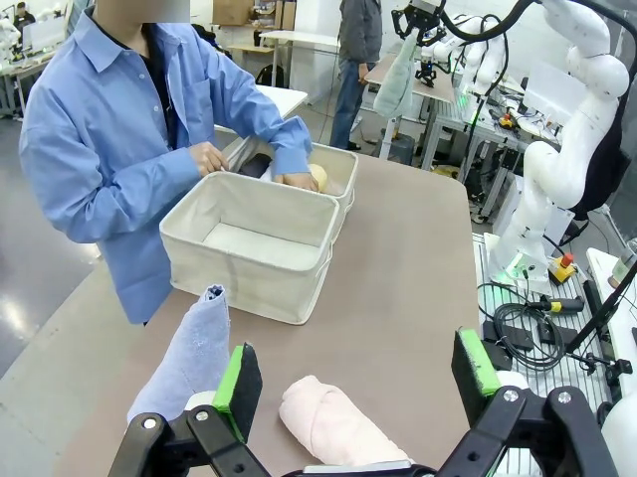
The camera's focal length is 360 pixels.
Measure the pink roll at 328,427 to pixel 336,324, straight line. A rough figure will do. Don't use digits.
twenty-four centimetres

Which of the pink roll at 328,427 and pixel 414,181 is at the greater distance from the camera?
pixel 414,181

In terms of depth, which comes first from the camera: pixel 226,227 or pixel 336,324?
pixel 336,324

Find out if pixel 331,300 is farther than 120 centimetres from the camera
no

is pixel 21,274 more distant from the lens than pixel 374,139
no

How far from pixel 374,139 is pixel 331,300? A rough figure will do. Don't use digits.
three hundred eleven centimetres

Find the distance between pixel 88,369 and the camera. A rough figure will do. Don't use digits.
one hundred thirty-one centimetres

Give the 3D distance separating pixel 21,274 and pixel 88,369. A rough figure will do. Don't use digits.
ninety-four centimetres

